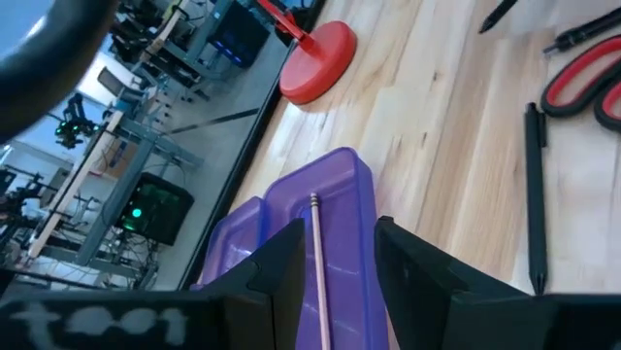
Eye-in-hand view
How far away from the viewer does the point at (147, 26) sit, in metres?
3.182 metres
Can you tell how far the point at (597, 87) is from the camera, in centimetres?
21.6 centimetres
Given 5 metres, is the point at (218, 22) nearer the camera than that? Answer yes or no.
yes
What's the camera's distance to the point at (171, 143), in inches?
119.5 inches
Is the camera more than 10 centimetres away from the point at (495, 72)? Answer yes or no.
yes
